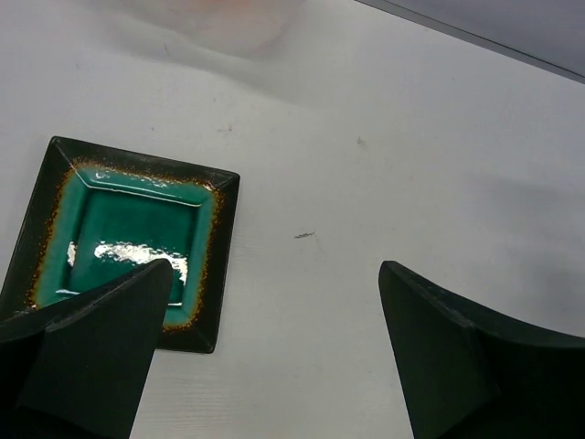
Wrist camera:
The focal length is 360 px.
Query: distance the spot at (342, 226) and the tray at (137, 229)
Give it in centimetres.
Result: 25.4
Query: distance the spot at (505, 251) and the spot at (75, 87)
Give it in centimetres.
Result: 64.4
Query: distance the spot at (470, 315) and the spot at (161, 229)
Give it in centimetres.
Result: 36.6
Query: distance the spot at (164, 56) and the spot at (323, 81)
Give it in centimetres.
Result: 22.4
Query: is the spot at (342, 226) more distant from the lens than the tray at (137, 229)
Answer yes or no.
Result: Yes
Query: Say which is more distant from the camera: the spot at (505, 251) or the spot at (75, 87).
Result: spot at (505, 251)
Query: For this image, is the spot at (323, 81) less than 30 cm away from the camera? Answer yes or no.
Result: No
